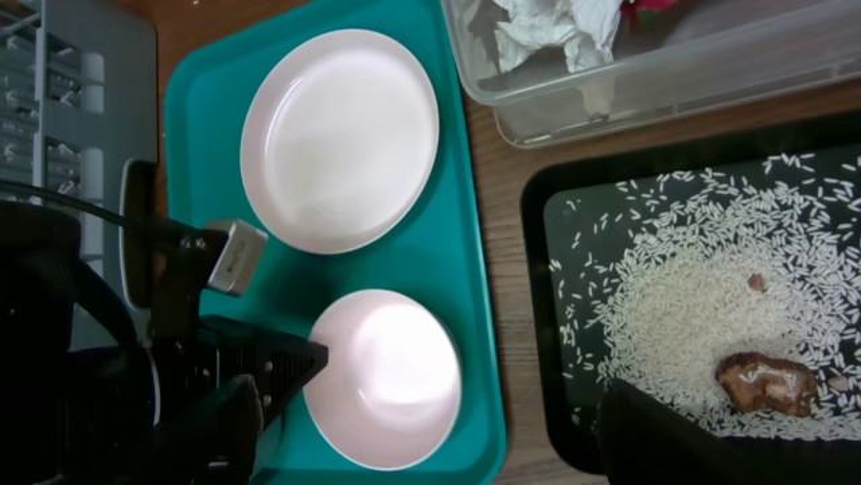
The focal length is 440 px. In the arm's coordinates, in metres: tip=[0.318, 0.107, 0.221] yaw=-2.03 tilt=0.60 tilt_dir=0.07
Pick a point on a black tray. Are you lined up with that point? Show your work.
Black tray: pixel (814, 135)
Where the gripper would land if lowered vertically: (534, 316)
Gap right in the picture: about 0.162 m
Gap up in the picture: about 0.109 m
Picture right, in the arm's axes = (cos(yaw), sin(yaw)) = (cos(-2.03), sin(-2.03)) = (-0.443, -0.896)
Picture up, in the arm's axes = (-sin(yaw), cos(yaw)) = (0.896, -0.443)
Move = gap right * picture right + gap up * picture up = 0.162 * (-0.443, -0.896) + 0.109 * (0.896, -0.443) = (0.026, -0.193) m
Goal = tip + move = (0.318, 0.107) + (0.026, -0.193) = (0.344, -0.086) m
Distance to move = sqrt(0.026^2 + (-0.193)^2) = 0.195 m
Lined up (within 0.02 m)? 0.195 >= 0.02, so no
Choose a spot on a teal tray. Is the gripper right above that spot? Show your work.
Teal tray: pixel (423, 263)
Where the gripper would land if lowered vertically: (534, 316)
Gap right in the picture: about -0.084 m
Gap up in the picture: about 0.037 m
Picture right, in the arm's axes = (cos(yaw), sin(yaw)) = (cos(-2.03), sin(-2.03)) = (-0.443, -0.896)
Picture up, in the arm's axes = (-sin(yaw), cos(yaw)) = (0.896, -0.443)
Move = gap right * picture right + gap up * picture up = -0.084 * (-0.443, -0.896) + 0.037 * (0.896, -0.443) = (0.070, 0.059) m
Goal = tip + move = (0.318, 0.107) + (0.070, 0.059) = (0.388, 0.166) m
Distance to move = sqrt(0.070^2 + 0.059^2) = 0.092 m
Lined up (within 0.02 m)? 0.092 >= 0.02, so no
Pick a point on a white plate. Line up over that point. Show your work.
White plate: pixel (342, 120)
Where the gripper would land if lowered vertically: (534, 316)
Gap right in the picture: about -0.157 m
Gap up in the picture: about 0.160 m
Picture right, in the arm's axes = (cos(yaw), sin(yaw)) = (cos(-2.03), sin(-2.03)) = (-0.443, -0.896)
Picture up, in the arm's axes = (-sin(yaw), cos(yaw)) = (0.896, -0.443)
Move = gap right * picture right + gap up * picture up = -0.157 * (-0.443, -0.896) + 0.160 * (0.896, -0.443) = (0.213, 0.070) m
Goal = tip + move = (0.318, 0.107) + (0.213, 0.070) = (0.531, 0.177) m
Distance to move = sqrt(0.213^2 + 0.070^2) = 0.224 m
Lined up before moving (within 0.02 m)? 0.224 >= 0.02, so no
